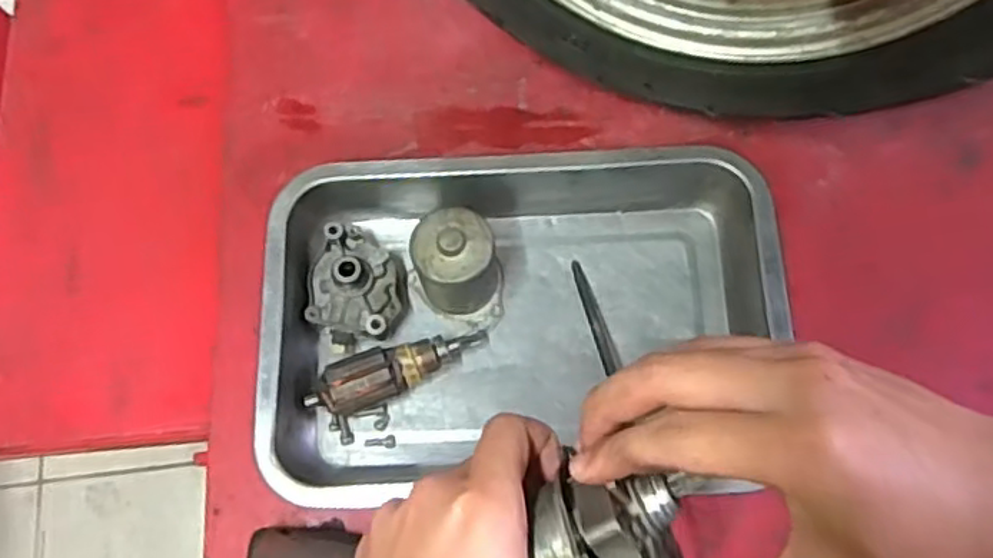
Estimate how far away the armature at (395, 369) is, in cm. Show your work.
Edge pixels: (303, 404), (487, 336)
Real size ~ 12.0 cm
Apparent size = sqrt((487 - 303)**2 + (404 - 336)**2) = 196 px
Focal length ~ 820 px
Depth = focal length * real size / apparent size = 820 * 12.0 / 196 = 50.2 cm
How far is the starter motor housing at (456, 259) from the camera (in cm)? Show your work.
Edge pixels: (456, 206), (456, 320)
Real size ~ 7.0 cm
Apparent size = 320 - 206 = 114 px
Depth = focal length * real size / apparent size = 820 * 7.0 / 114 = 50.4 cm
